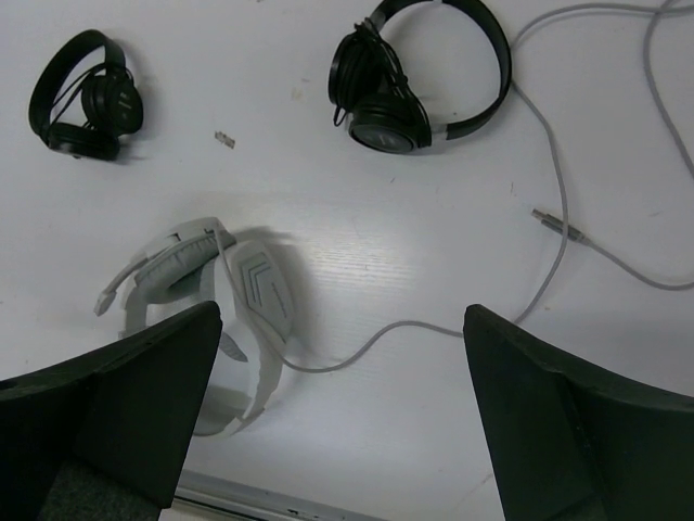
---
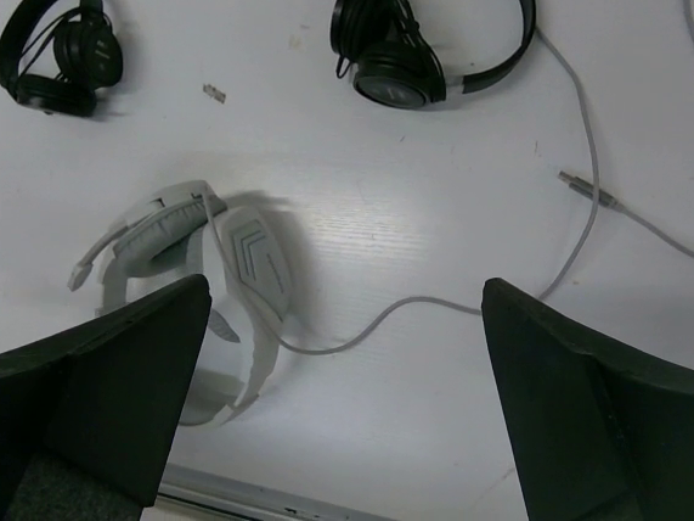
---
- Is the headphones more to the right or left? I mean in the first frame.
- Left
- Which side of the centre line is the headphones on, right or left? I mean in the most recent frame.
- Left
